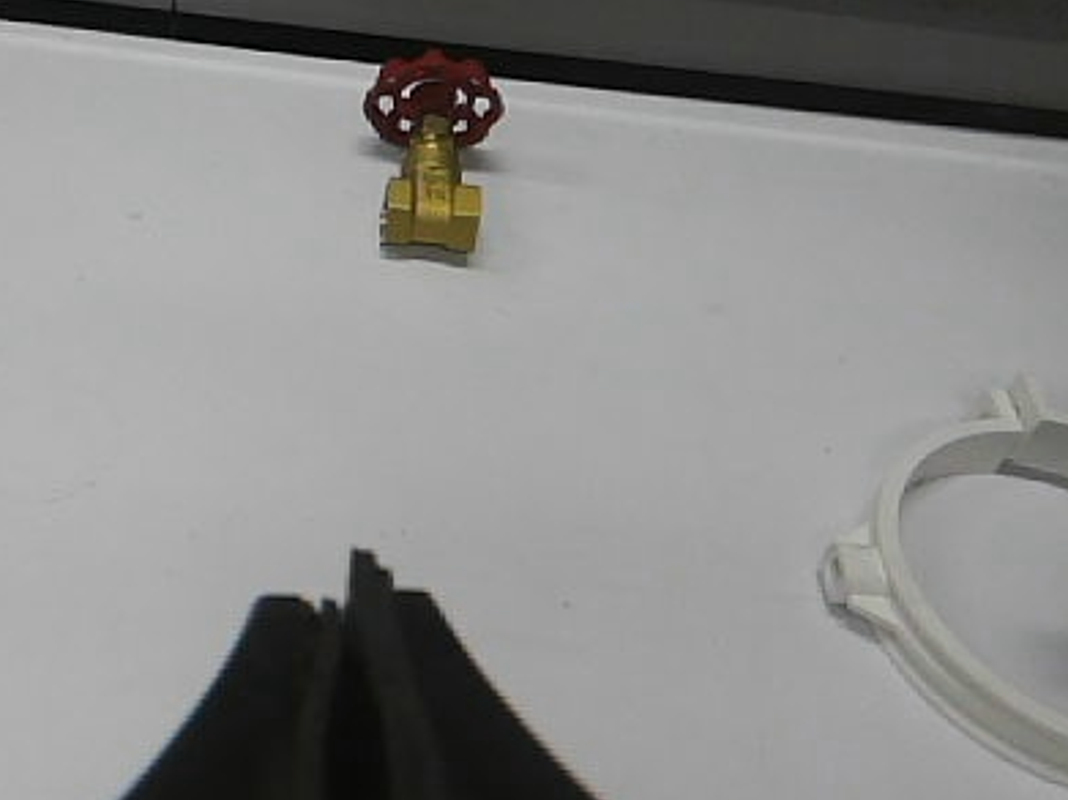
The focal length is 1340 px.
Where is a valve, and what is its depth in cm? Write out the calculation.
Position in the image: (435, 105)
Opposite edges: (419, 245), (440, 52)
Span in pixels = √((440 - 419)² + (245 - 52)²) = 194 px
Actual span ≈ 7.2 cm
Distance from the camera = focal length · actual span / span in pixels = 1340 · 7.2 / 194 = 49.7 cm
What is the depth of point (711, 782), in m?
0.352
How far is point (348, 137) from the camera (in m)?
0.532
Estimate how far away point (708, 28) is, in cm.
56.0
